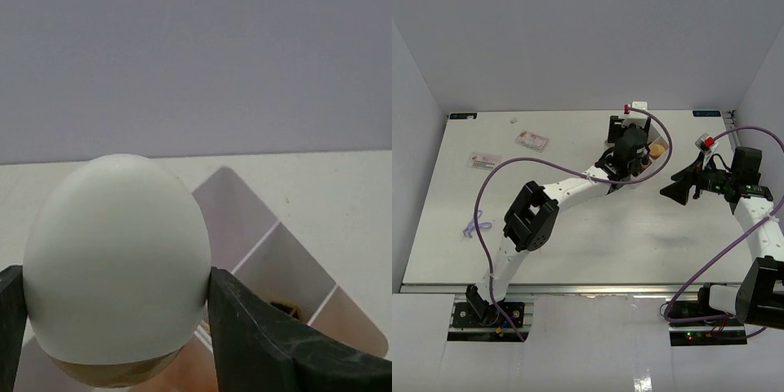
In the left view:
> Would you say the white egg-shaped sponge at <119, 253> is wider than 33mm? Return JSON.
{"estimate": true}
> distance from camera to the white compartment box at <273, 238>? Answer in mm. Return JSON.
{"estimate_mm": 285}
